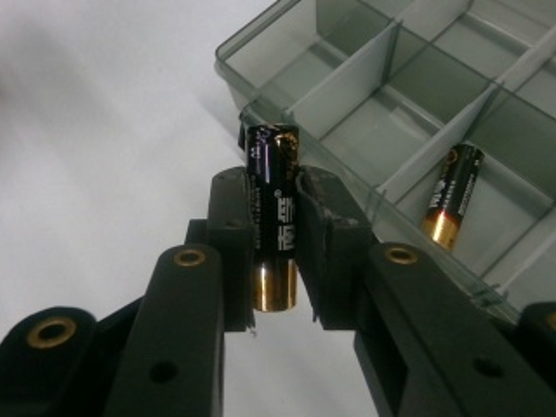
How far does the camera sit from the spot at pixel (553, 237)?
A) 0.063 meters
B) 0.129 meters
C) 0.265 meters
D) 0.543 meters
B) 0.129 meters
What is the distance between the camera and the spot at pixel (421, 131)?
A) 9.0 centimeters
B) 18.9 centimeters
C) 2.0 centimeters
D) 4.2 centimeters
B) 18.9 centimeters
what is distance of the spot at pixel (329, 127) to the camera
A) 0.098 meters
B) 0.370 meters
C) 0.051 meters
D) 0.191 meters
D) 0.191 meters
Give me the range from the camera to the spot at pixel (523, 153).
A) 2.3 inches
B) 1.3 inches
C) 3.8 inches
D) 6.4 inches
D) 6.4 inches
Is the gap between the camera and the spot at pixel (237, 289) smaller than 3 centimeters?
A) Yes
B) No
B) No
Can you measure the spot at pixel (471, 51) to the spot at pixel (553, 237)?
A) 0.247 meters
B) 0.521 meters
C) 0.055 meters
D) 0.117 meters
D) 0.117 meters
